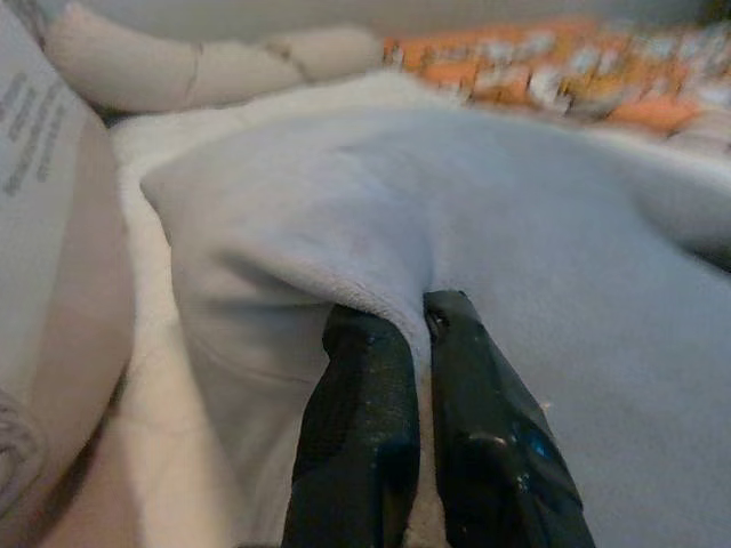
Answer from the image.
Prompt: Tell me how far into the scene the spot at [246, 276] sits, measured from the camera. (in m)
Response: Maybe 0.108 m.

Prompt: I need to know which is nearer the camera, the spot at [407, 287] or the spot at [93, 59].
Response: It's the spot at [407, 287].

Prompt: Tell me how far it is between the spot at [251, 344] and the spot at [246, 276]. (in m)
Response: About 0.020 m, straight-line.

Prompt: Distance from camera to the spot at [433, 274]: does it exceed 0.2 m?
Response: No

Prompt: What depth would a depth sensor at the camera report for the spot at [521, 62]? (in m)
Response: 1.105 m, roughly.

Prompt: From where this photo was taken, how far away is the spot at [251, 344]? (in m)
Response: The depth is 0.118 m.

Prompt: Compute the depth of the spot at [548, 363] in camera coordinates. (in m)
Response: That's 0.099 m.

